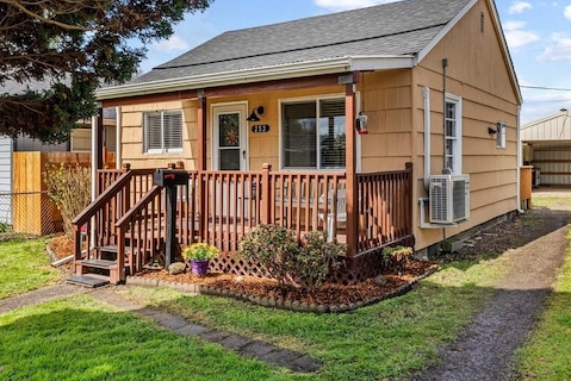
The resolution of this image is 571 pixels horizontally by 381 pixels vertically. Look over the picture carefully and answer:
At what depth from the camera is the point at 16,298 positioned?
595cm

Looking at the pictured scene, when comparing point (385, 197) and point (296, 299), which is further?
point (385, 197)

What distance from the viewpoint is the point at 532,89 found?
23232mm

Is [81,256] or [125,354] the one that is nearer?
[125,354]

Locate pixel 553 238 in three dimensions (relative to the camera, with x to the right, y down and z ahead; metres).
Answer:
(5.51, 0.99, 8.95)

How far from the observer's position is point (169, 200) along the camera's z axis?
22.5 feet

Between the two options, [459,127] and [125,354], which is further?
[459,127]

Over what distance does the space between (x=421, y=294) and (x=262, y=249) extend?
204 cm

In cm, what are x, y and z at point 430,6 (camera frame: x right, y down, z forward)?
(297, -376, 897)

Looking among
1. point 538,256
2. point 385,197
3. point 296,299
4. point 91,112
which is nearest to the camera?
point 91,112

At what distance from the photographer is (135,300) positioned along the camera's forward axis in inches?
223

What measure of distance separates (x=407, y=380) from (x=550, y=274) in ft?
13.8

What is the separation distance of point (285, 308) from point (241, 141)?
4.61 m

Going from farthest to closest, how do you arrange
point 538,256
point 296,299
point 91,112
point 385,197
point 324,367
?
point 538,256 > point 385,197 > point 296,299 > point 91,112 > point 324,367

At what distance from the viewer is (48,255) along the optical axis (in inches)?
338

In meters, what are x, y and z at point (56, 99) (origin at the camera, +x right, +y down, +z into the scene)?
(-1.95, -0.79, 4.06)

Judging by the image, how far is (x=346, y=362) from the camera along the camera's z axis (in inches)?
143

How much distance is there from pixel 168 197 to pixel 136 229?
75 centimetres

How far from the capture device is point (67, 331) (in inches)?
181

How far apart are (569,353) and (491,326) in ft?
2.63

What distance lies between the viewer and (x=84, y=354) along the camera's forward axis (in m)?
3.99

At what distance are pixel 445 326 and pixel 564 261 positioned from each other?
3911 millimetres

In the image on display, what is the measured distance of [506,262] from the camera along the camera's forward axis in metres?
7.15
